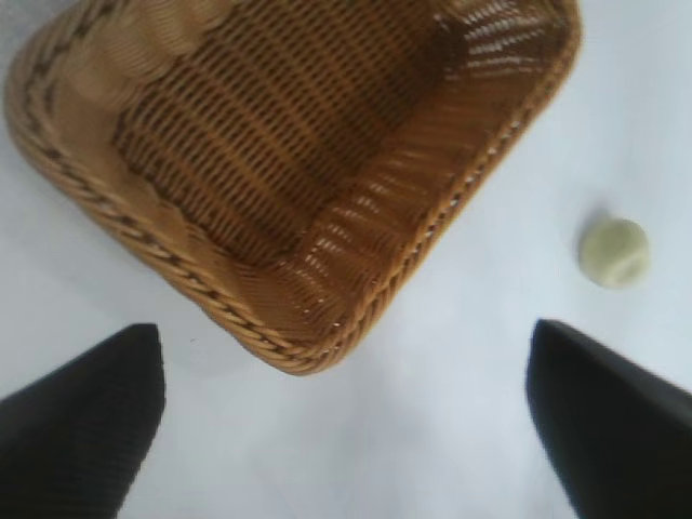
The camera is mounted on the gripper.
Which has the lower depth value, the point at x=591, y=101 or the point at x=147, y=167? The point at x=147, y=167.
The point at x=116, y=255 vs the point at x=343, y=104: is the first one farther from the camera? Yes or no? No.
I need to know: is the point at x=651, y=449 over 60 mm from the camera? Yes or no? Yes.
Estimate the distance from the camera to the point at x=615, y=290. 530 mm.
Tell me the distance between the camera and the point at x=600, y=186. 503 mm.
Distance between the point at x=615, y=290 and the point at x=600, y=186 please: 103 mm.
